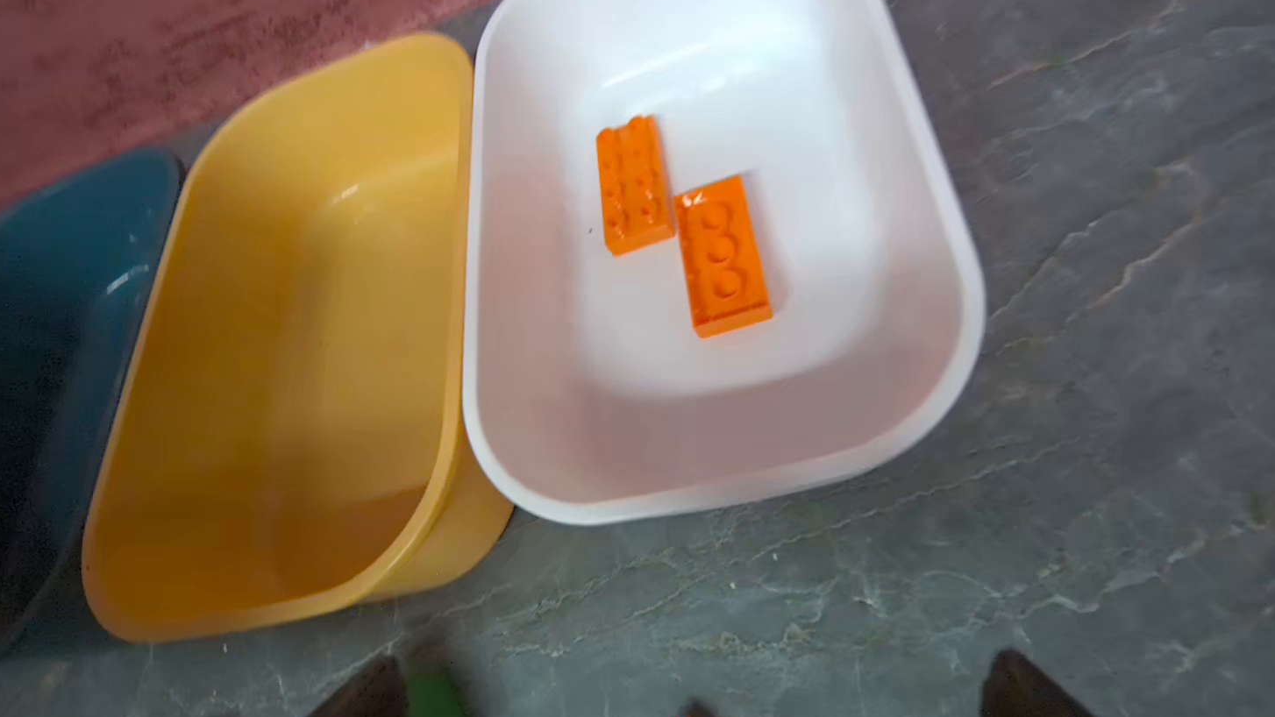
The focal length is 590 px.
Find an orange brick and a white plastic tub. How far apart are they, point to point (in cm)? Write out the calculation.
Orange brick: pixel (629, 146), depth ≈ 28.7 cm
White plastic tub: pixel (710, 18), depth ≈ 29.6 cm
Difference across the image ≈ 7.5 cm
Depth difference = 29.6 − 28.7 = 0.9 cm
Straight-line distance = √(difference across the image² + depth difference²) = √(7.5² + 0.9²) = 7.6 cm
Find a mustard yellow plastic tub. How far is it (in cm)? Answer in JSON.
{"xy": [295, 490], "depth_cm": 28.4}
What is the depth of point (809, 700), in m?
0.195
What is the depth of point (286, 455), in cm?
29.3
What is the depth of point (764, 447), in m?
0.225
